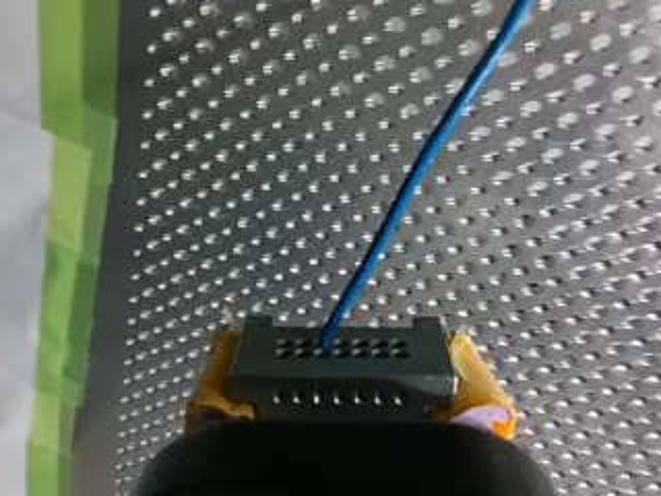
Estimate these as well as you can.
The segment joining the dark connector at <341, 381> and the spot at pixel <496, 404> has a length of 3.0 centimetres.
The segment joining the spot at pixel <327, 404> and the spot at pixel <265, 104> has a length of 27.3 centimetres.
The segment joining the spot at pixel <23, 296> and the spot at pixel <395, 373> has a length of 43.8 centimetres.
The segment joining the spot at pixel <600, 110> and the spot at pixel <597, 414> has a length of 19.9 centimetres.
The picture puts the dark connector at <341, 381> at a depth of 11.5 centimetres.
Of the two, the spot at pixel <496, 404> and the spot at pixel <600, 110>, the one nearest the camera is the spot at pixel <496, 404>.
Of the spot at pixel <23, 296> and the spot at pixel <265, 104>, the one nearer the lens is the spot at pixel <265, 104>.
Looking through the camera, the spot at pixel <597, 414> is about 40.2 centimetres away.
